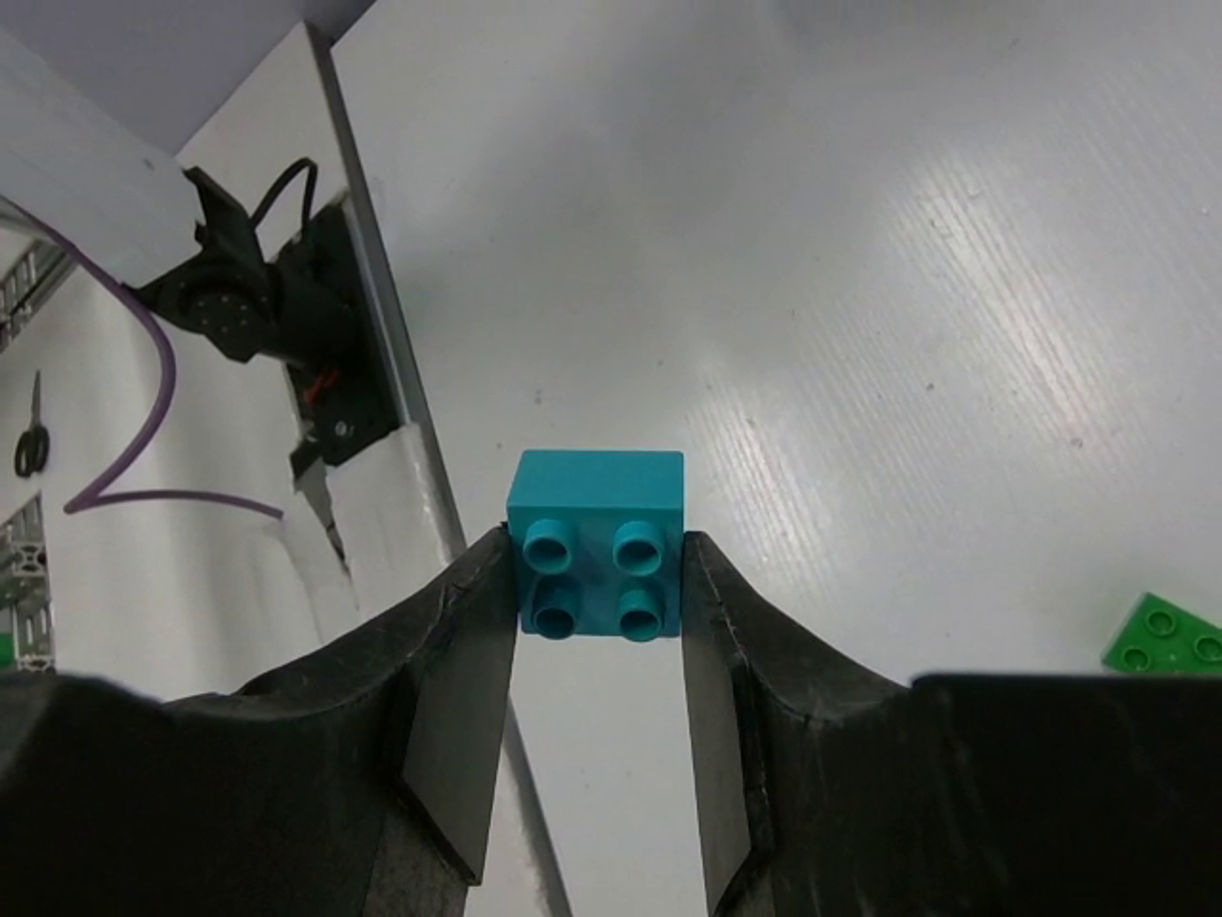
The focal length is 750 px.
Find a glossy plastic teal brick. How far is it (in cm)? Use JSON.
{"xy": [596, 545], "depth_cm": 13.5}
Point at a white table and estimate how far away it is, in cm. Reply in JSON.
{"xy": [860, 287], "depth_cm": 36.3}
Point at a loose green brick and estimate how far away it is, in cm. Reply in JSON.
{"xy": [1165, 637], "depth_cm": 26.6}
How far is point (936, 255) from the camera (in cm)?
34.6
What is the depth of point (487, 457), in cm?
47.0
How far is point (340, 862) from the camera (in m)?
0.06
